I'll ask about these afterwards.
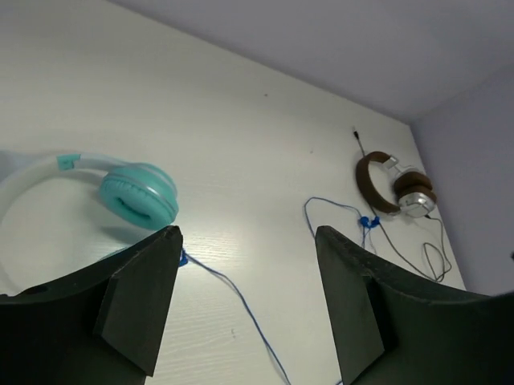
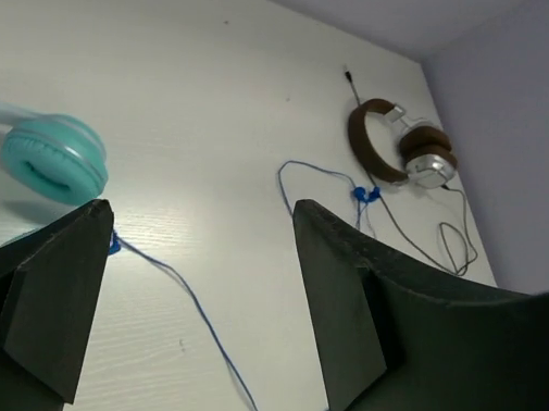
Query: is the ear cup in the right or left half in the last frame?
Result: left
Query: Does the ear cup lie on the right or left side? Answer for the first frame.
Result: left
